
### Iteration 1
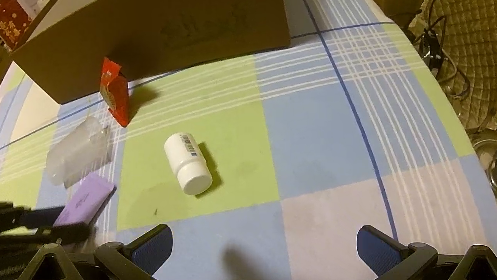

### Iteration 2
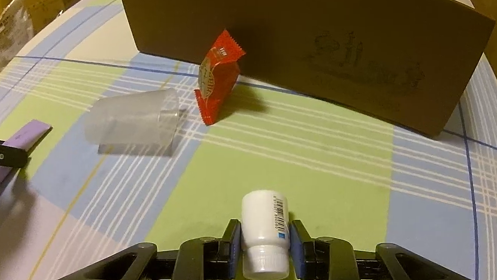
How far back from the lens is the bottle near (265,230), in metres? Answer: Maybe 0.13 m.
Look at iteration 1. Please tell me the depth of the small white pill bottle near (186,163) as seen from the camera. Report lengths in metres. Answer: 0.21 m from the camera.
